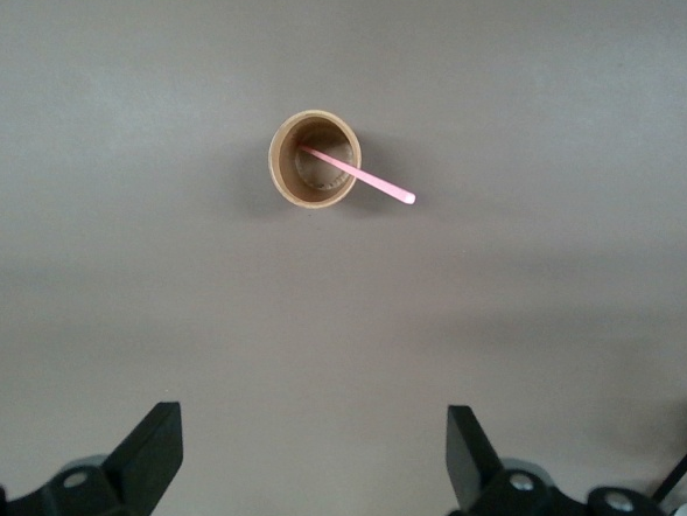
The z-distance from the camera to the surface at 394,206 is 517 millimetres.
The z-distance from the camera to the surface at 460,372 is 556 millimetres.
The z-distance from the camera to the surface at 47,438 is 595 millimetres.
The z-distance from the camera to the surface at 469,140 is 499 millimetres.
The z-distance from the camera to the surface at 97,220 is 532 millimetres.
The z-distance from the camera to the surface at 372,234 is 524 millimetres.
